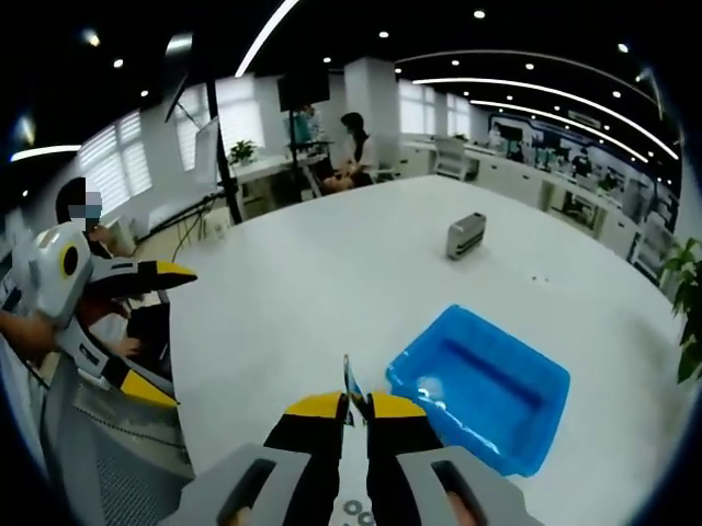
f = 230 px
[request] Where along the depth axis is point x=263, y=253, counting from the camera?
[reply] 46.9 centimeters
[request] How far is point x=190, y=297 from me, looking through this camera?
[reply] 36.1 centimeters
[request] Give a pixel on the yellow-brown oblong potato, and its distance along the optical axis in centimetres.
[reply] The camera can't see the yellow-brown oblong potato from here.
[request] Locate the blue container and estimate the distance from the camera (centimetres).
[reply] x=483, y=400, 19.5 centimeters
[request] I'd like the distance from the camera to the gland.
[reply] I'd need a view that shows the gland, and this one doesn't.
